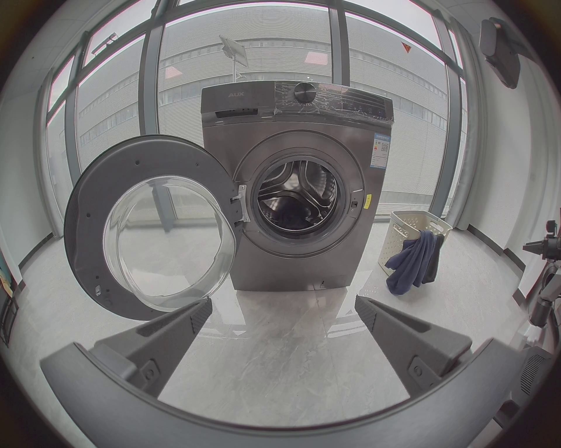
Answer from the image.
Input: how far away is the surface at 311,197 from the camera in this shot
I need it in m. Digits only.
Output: 0.781
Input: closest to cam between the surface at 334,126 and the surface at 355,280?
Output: surface at 334,126
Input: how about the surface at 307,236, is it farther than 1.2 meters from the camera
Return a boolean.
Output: False
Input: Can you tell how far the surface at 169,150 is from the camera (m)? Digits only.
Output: 0.240
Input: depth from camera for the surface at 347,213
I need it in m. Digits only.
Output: 0.520
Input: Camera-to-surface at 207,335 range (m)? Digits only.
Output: 0.500
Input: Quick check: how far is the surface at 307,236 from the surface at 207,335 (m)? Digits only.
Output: 0.587
